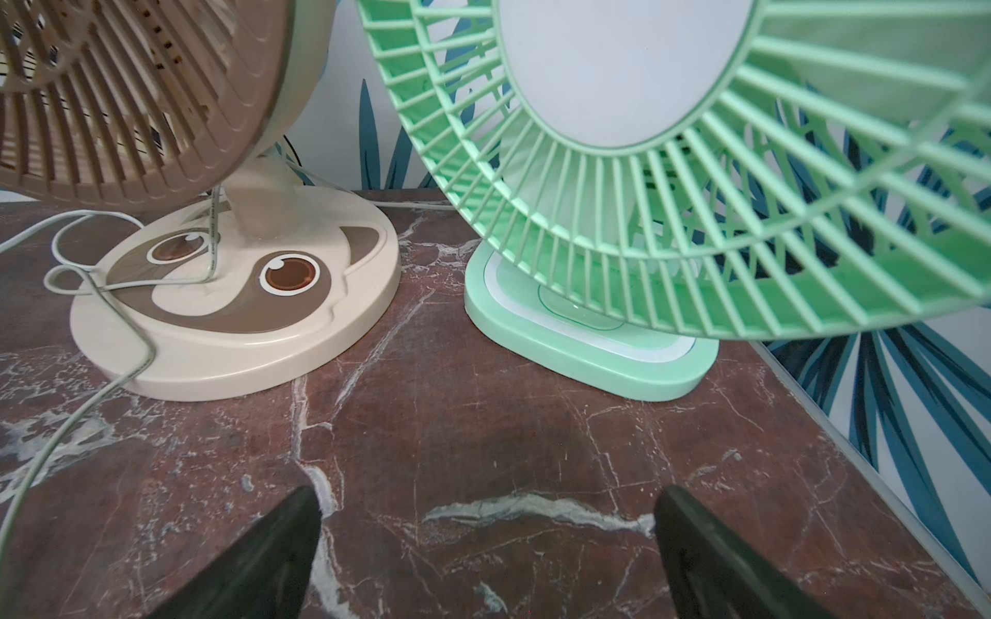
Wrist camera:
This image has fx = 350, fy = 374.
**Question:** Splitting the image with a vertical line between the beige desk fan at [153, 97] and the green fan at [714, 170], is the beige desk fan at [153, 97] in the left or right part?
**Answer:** Left.

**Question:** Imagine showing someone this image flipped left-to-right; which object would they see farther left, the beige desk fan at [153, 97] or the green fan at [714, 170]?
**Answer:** The green fan.

